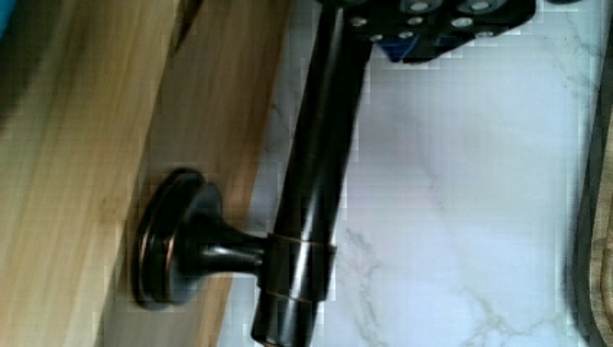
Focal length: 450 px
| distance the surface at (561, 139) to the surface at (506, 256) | 6.8cm |
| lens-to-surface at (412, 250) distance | 23.7cm |
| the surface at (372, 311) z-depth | 23.5cm |
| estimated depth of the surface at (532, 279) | 22.7cm |
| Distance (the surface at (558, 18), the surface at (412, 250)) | 15.0cm |
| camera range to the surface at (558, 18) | 24.4cm |
